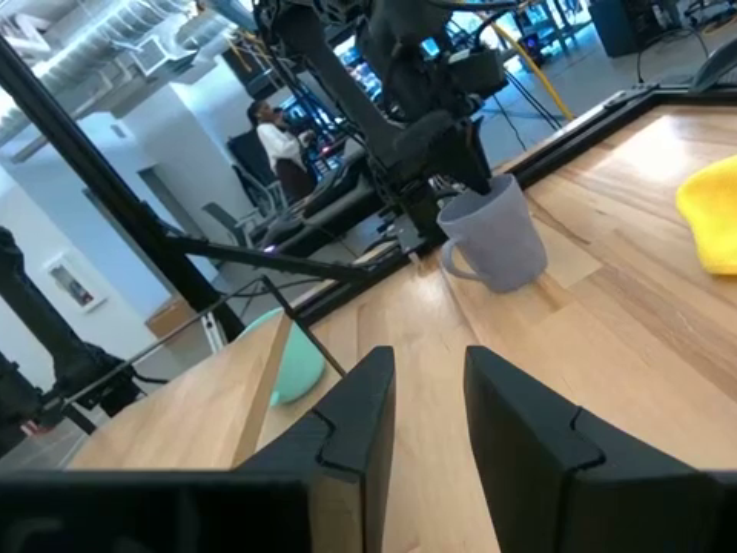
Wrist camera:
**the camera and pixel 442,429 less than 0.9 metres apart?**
Yes

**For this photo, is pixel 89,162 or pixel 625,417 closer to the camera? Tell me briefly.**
The nearer one is pixel 625,417.

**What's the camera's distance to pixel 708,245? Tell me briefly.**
That's 0.348 metres.

